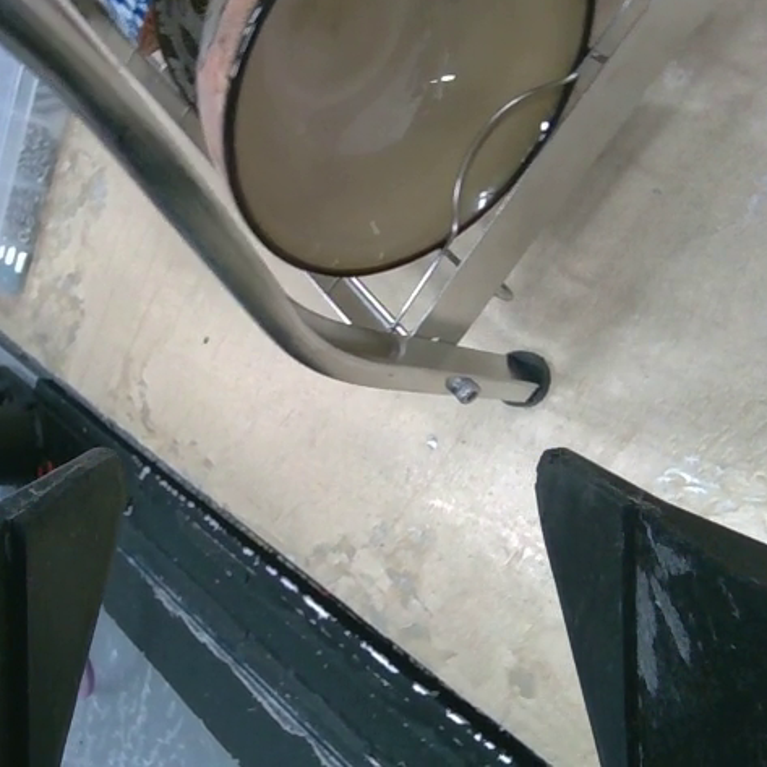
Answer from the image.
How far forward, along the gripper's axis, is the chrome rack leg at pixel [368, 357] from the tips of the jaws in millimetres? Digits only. 50
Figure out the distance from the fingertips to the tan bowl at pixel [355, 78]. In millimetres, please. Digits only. 148
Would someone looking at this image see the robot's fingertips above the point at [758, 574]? yes
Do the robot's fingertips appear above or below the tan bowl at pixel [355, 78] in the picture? below
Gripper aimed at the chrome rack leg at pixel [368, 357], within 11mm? no
